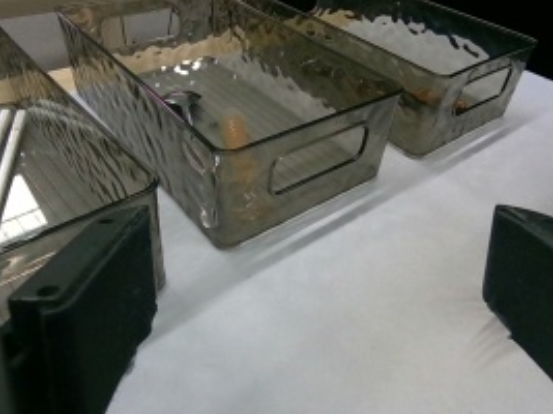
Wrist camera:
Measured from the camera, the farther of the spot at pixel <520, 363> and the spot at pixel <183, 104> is the spot at pixel <183, 104>.
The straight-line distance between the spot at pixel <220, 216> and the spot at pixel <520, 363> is 7.3 inches.
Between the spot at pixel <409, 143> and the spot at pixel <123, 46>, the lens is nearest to the spot at pixel <409, 143>.
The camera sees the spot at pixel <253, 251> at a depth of 11.3 inches.
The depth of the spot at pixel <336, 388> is 8.7 inches.
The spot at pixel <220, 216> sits 10.5 inches from the camera.
